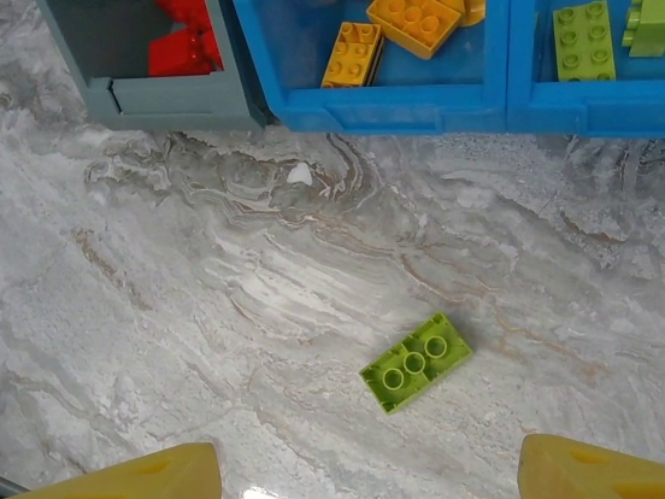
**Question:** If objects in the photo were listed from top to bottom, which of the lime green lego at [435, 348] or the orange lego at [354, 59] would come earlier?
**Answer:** The orange lego.

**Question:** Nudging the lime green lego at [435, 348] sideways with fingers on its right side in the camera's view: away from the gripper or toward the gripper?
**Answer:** Toward the gripper.

